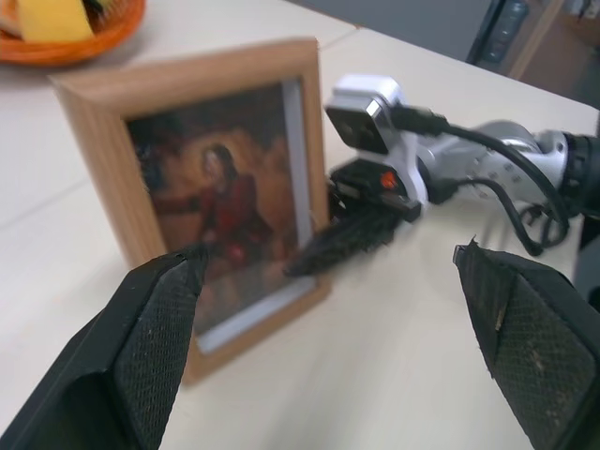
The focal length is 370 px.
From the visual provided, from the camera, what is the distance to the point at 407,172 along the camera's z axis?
23.9 centimetres

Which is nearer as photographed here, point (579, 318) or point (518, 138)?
point (579, 318)

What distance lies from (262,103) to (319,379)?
0.528 ft

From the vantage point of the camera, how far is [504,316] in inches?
3.09

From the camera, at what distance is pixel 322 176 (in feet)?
0.699

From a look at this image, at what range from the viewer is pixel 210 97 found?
0.510 ft

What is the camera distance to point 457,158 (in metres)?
0.274

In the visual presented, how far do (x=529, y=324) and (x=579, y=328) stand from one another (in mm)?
10

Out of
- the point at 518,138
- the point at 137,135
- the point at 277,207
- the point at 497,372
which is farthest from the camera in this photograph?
the point at 518,138

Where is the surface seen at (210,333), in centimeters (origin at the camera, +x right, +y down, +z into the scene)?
(-5.3, 6.3, 21.8)

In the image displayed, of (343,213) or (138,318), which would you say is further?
(343,213)

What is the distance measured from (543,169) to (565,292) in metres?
0.245

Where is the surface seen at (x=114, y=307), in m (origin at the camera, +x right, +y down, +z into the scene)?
(-0.034, 0.015, 0.067)

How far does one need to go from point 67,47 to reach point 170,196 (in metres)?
0.314

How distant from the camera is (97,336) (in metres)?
0.061

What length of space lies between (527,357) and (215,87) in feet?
0.465

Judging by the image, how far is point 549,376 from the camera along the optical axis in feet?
0.213

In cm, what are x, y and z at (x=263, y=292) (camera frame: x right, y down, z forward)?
(-2.2, 4.0, 23.0)

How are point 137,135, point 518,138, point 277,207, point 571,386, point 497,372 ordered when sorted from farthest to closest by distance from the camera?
point 518,138 → point 277,207 → point 137,135 → point 497,372 → point 571,386

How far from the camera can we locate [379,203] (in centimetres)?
24.5

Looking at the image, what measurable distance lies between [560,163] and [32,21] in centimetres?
48.1

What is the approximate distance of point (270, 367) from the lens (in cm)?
22.5

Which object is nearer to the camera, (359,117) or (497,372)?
(497,372)
